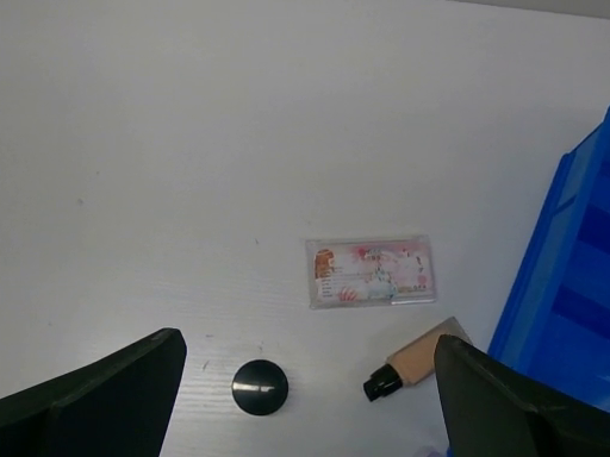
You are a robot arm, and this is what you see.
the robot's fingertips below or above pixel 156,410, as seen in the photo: above
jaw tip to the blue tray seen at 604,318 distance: 14.1 in
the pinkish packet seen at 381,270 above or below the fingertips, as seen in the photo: above
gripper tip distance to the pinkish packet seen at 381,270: 11.6 in
